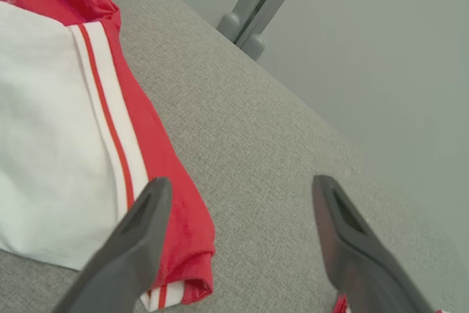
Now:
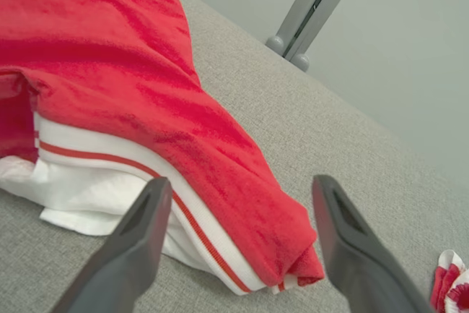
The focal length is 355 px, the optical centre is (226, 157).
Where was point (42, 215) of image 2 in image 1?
out of view
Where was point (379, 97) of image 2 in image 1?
[332, 86]
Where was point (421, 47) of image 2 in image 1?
[376, 37]
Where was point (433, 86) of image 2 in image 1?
[385, 78]
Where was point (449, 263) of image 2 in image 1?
hidden
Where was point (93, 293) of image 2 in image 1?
on the gripper
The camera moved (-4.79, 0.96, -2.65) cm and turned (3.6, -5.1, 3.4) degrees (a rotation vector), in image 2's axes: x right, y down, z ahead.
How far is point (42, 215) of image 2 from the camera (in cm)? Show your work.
Same point in image 1: out of view, so can't triangulate
Depth by eye ≈ 18.2 cm
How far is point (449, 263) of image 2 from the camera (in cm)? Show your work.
Same point in image 1: hidden, so can't triangulate
Depth by eye ≈ 29.0 cm
